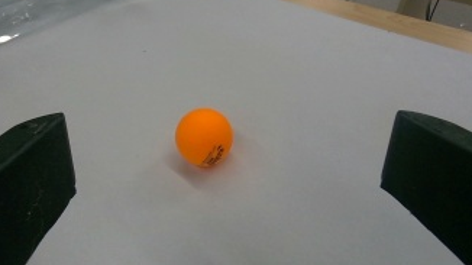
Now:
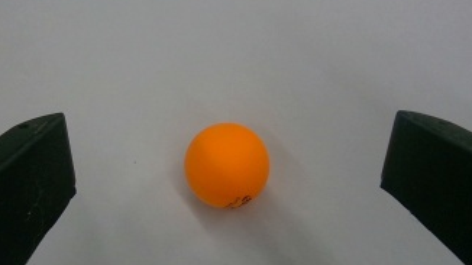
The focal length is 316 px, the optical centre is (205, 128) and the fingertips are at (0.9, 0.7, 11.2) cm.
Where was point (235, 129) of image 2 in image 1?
[206, 109]
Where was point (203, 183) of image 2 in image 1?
[188, 141]
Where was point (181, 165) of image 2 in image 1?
[172, 139]
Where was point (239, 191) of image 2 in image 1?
[214, 142]
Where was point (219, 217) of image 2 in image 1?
[204, 177]
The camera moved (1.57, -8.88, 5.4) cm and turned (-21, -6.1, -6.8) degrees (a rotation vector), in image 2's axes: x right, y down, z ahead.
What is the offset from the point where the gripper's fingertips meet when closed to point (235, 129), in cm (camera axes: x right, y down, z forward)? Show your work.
In image 1: (206, 109)
Lens distortion: small
Without the rotation = (206, 109) rotated by (21, 6.1, 6.8) degrees = (252, -14)
Shift in y = -14 - 129 = -143 px
Pixels from centre = -14 - 128 = -142 px
Depth = (focal length * move down - pixels from centre * move ahead) / shift = (316 * (-8.88) - (-142) * 5.4) / (-143) = (-2806.08 - (-766.8)) / (-143) = -2039.28 / (-143) = 14.3 cm
Right of the camera = (x - centre x) * depth / focal length = (235 - 205) * 14.3 / 316 = 1.4 cm
Down from the camera = (y - centre y) * depth / focal length = (129 - 128) * 14.3 / 316 = 0.0 cm
From the fingertips = (right, down, depth) - fingertips = (1.4, 0.0, 14.3) - (0.9, 0.7, 11.2) = (0.5, -0.7, 3.1) cm
Between the fingers? no
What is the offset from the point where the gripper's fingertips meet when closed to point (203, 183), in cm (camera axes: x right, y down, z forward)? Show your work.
In image 1: (188, 141)
Lens distortion: small
Without the rotation = (188, 141) rotated by (21, 6.1, 6.8) degrees = (228, 21)
Shift in y = 21 - 183 = -162 px
Pixels from centre = 21 - 128 = -107 px
Depth = (focal length * move down - pixels from centre * move ahead) / shift = (316 * (-8.88) - (-107) * 5.4) / (-162) = (-2806.08 - (-577.8)) / (-162) = -2228.28 / (-162) = 13.8 cm
Right of the camera = (x - centre x) * depth / focal length = (203 - 205) * 13.8 / 316 = -0.1 cm
Down from the camera = (y - centre y) * depth / focal length = (183 - 128) * 13.8 / 316 = 2.4 cm
From the fingertips = (right, down, depth) - fingertips = (-0.1, 2.4, 13.8) - (0.9, 0.7, 11.2) = (-1.0, 1.7, 2.6) cm
Between the fingers? no
